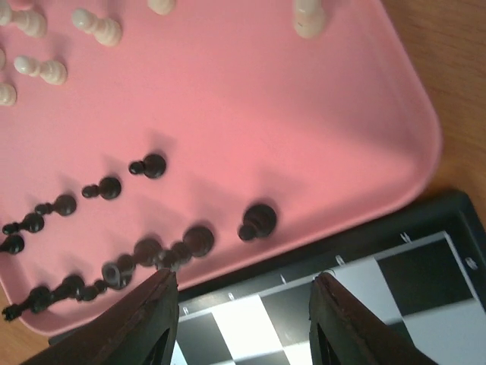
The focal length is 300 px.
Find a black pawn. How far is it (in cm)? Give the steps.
Position in the image: (153, 166)
Endpoints: (147, 155), (147, 176)
Size in pixels = 176 - 155 = 21 px
Real size: about 1.3 cm
Distance from the camera = focal length * real size / size in pixels = 300 * 1.3 / 21 = 18.6 cm
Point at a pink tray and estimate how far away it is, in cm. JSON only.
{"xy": [320, 127], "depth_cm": 15.4}
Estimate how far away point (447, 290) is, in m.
0.13
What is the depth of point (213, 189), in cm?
17.6
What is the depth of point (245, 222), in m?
0.16
